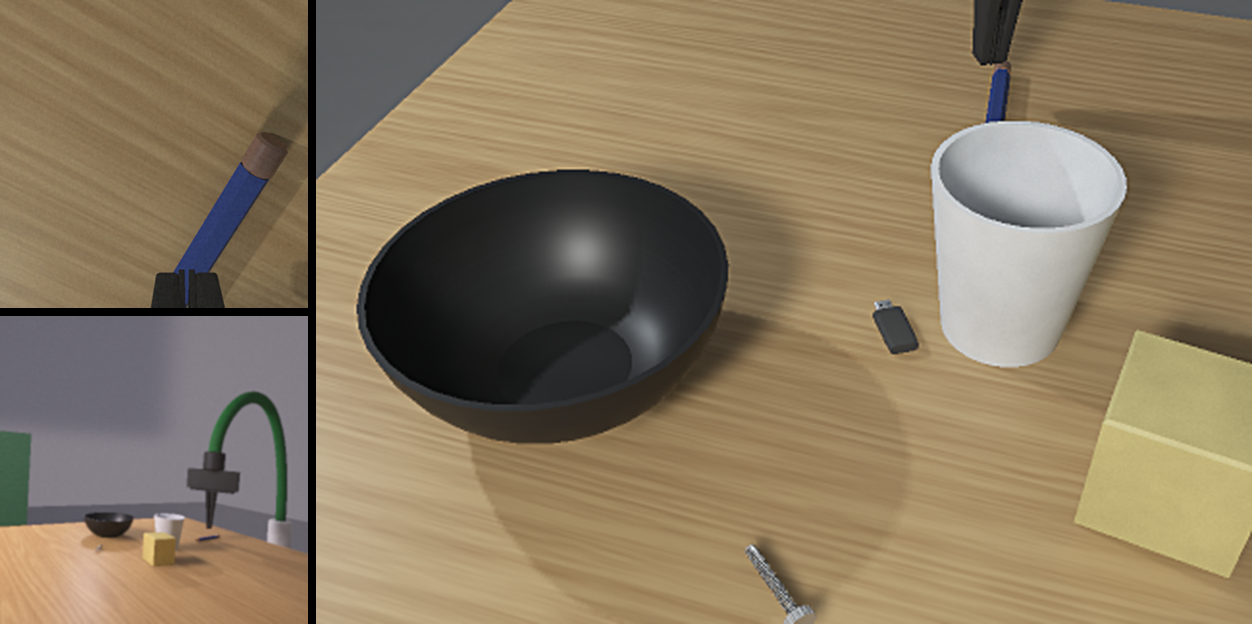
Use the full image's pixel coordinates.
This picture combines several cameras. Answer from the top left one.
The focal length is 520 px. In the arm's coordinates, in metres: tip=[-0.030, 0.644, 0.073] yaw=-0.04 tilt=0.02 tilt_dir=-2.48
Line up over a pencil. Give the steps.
Pencil: pixel (233, 204)
Spot straight below the gripper: (185, 223)
Error right in the picture ~ 0.014 m
Error up in the picture ~ 0.014 m
Picture right, in the arm's axes = (cos(yaw), sin(yaw)) = (cos(-0.04), sin(-0.04)) = (0.999, -0.040)
Picture up, in the arm's axes = (-sin(yaw), cos(yaw)) = (0.040, 0.999)
Move = error right * picture right + error up * picture up = 0.014 * (0.999, -0.040) + 0.014 * (0.040, 0.999) = (0.015, 0.013) m
New position = tip + move = (-0.030, 0.644) + (0.015, 0.013) = (-0.015, 0.657) m
Length of the move = sqrt(0.015**2 + 0.013**2) = 0.01985 m
Lined up to begin with (within 0.02 m)? 0.01985 < 0.02, so yes
